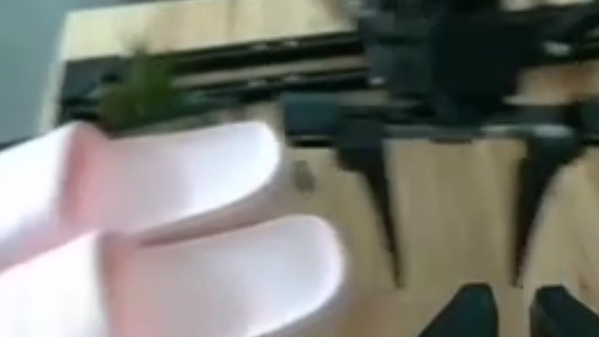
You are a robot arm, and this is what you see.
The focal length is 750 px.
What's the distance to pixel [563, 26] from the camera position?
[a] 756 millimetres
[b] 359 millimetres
[a] 756 millimetres

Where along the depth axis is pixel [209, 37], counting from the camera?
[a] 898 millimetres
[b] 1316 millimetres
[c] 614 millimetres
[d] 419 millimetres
[a] 898 millimetres

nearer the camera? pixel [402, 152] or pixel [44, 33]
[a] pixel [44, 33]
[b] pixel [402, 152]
[b] pixel [402, 152]

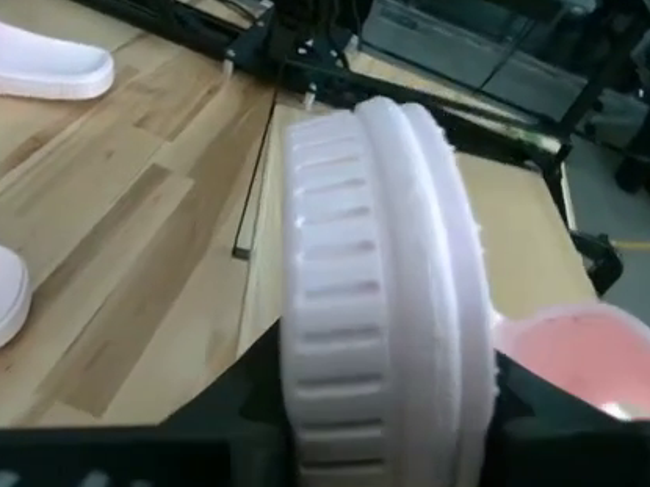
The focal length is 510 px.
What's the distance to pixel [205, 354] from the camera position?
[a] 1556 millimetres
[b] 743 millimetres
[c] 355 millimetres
[c] 355 millimetres

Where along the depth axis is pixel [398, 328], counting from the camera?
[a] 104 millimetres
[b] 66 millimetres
[b] 66 millimetres

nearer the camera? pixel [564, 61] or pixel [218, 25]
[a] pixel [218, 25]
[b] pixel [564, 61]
[a] pixel [218, 25]

